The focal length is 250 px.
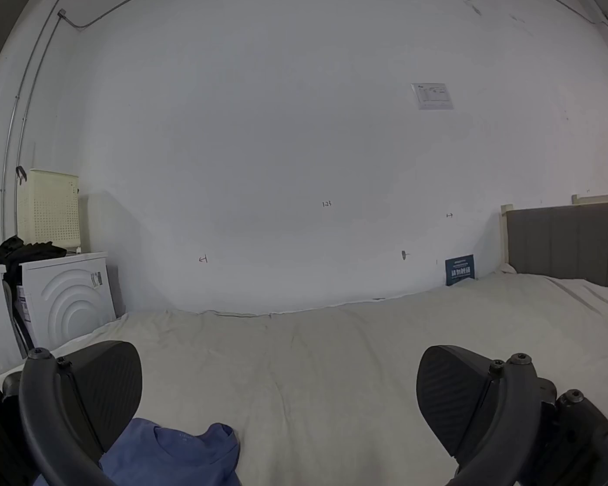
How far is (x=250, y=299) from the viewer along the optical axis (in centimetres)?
118.4

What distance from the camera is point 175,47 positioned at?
43.54 inches

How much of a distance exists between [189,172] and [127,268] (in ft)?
2.332

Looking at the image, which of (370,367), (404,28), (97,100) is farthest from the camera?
(97,100)

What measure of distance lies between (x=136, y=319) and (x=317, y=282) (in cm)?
88.2

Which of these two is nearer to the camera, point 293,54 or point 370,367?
point 370,367

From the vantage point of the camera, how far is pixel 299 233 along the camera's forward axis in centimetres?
115.4

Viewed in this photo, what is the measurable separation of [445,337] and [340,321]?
38.3 centimetres

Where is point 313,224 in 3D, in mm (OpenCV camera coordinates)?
(43, -87, 1148)

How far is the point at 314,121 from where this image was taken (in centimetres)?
111.5

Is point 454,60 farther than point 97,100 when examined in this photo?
No

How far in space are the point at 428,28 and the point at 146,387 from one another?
7.000 ft

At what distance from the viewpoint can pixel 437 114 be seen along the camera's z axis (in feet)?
3.531

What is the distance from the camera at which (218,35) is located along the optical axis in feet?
3.571

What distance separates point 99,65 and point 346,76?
1.911 meters

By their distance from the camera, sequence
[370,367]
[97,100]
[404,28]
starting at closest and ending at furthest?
[370,367]
[404,28]
[97,100]

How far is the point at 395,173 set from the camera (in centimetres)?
111.4

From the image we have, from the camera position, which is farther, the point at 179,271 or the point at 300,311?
the point at 179,271

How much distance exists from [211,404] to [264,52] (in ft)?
5.103

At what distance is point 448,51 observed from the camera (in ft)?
3.382

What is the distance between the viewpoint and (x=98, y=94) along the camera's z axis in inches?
45.49

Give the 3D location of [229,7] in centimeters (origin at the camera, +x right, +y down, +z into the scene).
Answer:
(-45.3, -153.9, 106.3)

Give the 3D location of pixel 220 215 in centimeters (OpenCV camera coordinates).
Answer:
(-41.0, -13.2, 117.1)
